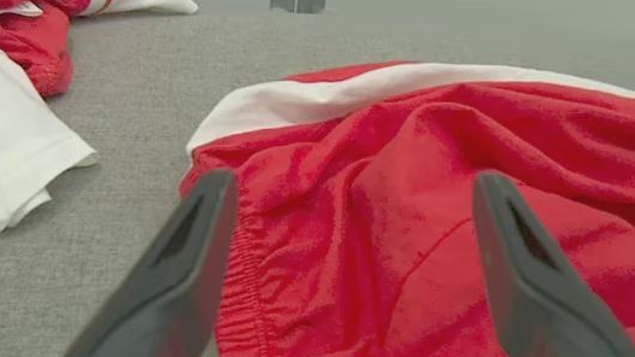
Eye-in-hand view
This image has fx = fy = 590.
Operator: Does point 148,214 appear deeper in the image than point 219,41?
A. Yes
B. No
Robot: B
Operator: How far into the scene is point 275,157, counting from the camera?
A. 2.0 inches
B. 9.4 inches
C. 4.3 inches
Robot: B
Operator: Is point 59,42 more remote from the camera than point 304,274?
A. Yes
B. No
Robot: A
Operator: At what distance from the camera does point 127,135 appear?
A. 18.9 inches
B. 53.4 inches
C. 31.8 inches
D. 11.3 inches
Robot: D
